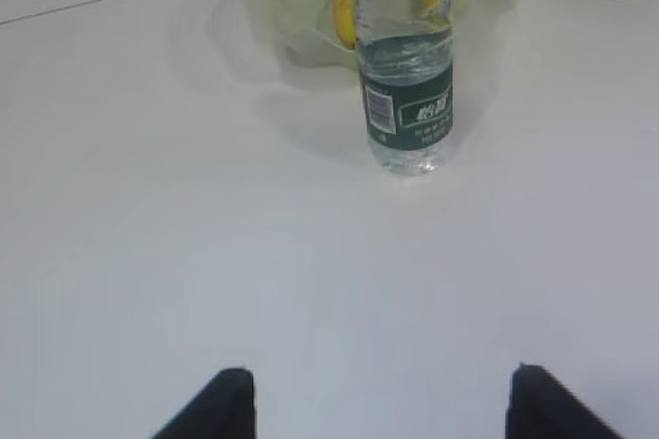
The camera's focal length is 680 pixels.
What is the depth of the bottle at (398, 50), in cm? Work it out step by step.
True size ≈ 5.7 cm
Edge pixels: (356, 52), (451, 48)
Apparent size = √((451 - 356)² + (52 - 48)²) = 95 px
Distance = focal length · true size / apparent size = 680 · 5.7 / 95 = 40.8 cm
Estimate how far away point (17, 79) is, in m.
0.582
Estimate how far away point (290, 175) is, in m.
0.478
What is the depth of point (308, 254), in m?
0.433
